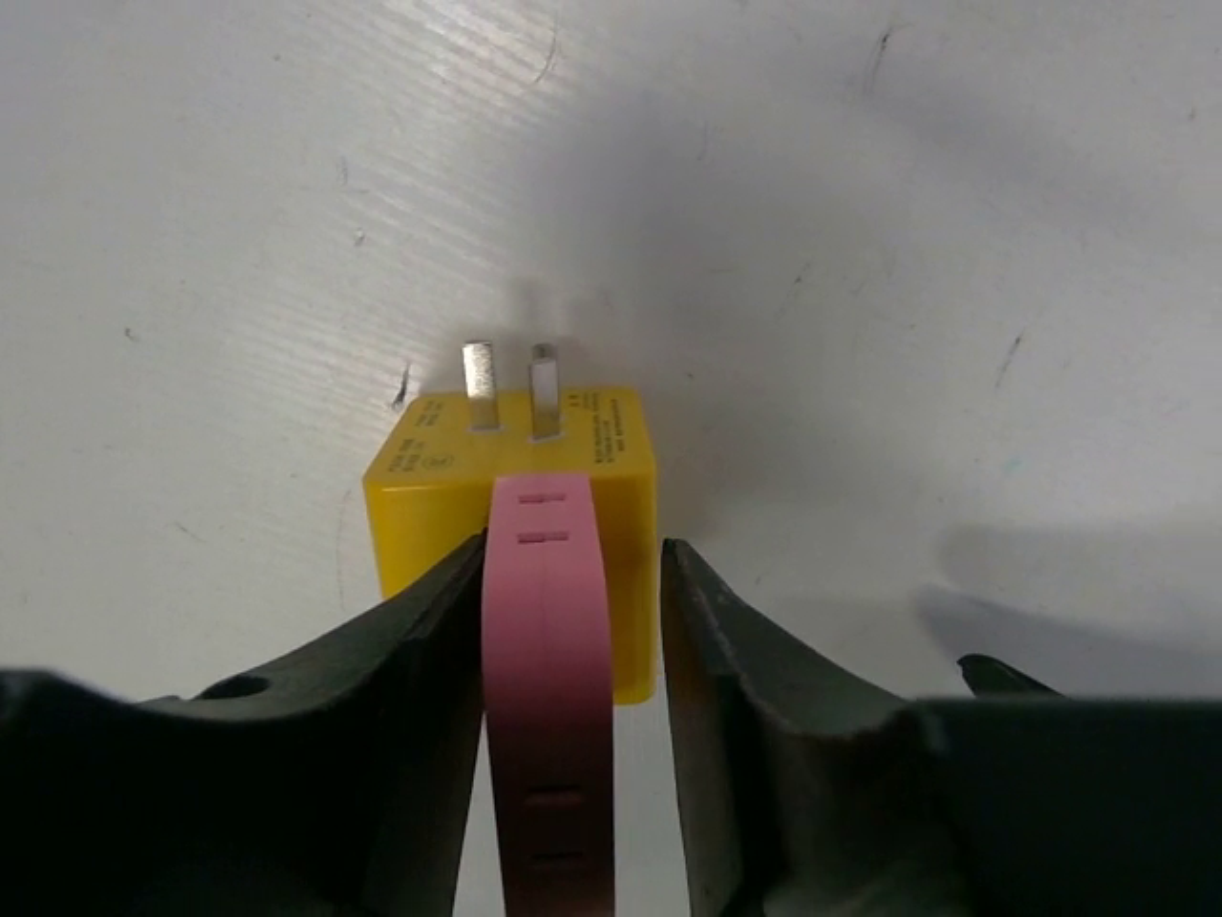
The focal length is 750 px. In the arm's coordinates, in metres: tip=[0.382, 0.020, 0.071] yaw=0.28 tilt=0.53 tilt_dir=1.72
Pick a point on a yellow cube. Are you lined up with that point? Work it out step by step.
Yellow cube: at (411, 507)
Going straight down, the gripper lands at: (578, 552)
Offset right in the picture: about -0.032 m
Offset up in the picture: about 0.010 m
Picture right, in the arm's axes = (cos(yaw), sin(yaw)) = (cos(0.28), sin(0.28)) = (0.961, 0.276)
Picture up, in the arm's axes = (-sin(yaw), cos(yaw)) = (-0.276, 0.961)
Move = offset right * picture right + offset up * picture up = -0.032 * (0.961, 0.276) + 0.010 * (-0.276, 0.961) = (-0.034, 0.001) m
Goal = tip + move = (0.382, 0.020) + (-0.034, 0.001) = (0.348, 0.021) m
Distance to move = sqrt((-0.034)^2 + 0.001^2) = 0.034 m
Lined up (within 0.02 m)? 0.034 >= 0.02, so no
